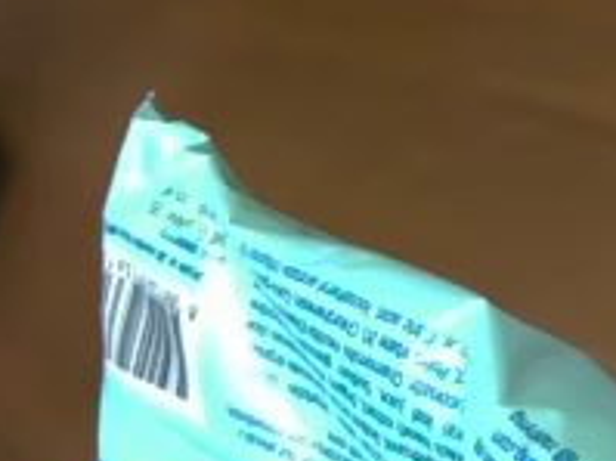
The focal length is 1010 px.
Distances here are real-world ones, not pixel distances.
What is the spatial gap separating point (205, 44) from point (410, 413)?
53.2cm

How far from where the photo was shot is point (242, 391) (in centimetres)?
12.1

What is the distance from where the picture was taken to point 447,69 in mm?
477

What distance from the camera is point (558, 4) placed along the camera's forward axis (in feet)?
1.479

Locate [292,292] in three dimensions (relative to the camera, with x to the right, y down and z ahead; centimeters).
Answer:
(-0.1, 0.7, 11.1)

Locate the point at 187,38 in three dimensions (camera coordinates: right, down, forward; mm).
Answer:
(-64, -108, 621)

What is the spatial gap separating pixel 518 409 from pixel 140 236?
7.4 cm

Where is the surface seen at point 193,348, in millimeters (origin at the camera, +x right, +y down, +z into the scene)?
(-13, 15, 130)

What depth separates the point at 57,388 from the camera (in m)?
0.547

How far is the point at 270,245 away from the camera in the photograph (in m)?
0.119

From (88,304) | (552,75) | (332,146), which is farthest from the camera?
(88,304)

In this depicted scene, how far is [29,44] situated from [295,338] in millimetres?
659

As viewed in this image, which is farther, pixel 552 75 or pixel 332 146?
pixel 332 146

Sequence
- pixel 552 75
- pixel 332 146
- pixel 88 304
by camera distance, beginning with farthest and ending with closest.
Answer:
pixel 88 304
pixel 332 146
pixel 552 75

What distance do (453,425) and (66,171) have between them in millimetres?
569

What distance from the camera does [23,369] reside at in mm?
574

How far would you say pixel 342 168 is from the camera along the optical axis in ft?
1.610

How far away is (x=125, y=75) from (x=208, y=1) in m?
0.067

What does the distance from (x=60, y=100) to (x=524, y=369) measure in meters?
0.620

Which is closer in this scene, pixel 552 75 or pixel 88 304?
pixel 552 75

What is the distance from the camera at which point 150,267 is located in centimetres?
14.0

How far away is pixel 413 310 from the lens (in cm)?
9.5
